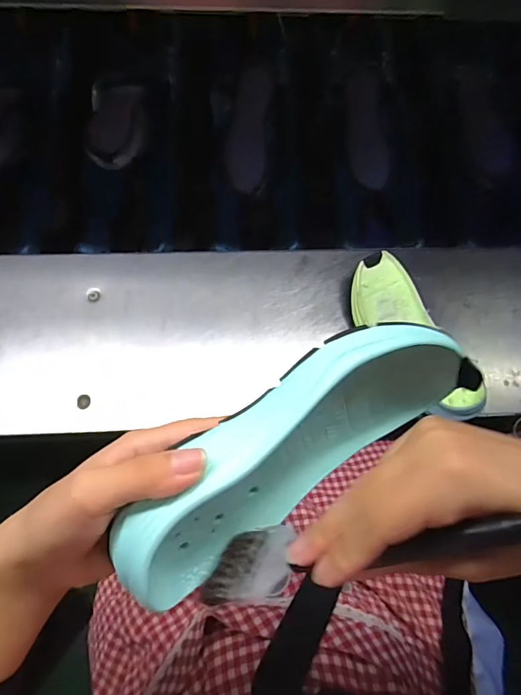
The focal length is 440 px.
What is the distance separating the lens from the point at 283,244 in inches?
26.77

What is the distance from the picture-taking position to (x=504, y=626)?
1.683 feet

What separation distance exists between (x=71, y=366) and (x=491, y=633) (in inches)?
22.97

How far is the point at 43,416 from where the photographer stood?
1.693 feet

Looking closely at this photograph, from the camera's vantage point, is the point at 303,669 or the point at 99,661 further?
the point at 99,661

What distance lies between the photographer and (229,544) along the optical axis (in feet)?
0.791

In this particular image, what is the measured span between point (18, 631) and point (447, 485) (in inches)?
8.96

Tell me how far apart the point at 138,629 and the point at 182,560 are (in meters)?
0.257

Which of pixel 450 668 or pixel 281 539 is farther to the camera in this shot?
pixel 450 668

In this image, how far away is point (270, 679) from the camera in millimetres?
316

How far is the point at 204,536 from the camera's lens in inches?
9.28

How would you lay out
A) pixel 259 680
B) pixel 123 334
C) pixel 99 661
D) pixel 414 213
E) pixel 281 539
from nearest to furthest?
pixel 281 539, pixel 259 680, pixel 99 661, pixel 123 334, pixel 414 213

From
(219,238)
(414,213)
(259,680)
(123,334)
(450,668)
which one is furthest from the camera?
(414,213)

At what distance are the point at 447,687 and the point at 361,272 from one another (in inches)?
16.72

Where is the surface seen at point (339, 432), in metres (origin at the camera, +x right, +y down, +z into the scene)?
(0.049, 0.052, 0.271)

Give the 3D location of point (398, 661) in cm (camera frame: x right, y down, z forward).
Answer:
(10.9, 24.8, 34.6)

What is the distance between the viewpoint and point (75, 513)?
7.41 inches

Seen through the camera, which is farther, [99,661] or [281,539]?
[99,661]

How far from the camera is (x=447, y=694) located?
0.366m

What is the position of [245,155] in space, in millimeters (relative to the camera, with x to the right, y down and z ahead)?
(-23, -298, 679)

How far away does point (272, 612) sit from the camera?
35.5 cm

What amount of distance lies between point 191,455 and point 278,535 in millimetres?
72

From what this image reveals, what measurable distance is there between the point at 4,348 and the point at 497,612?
67.9 centimetres
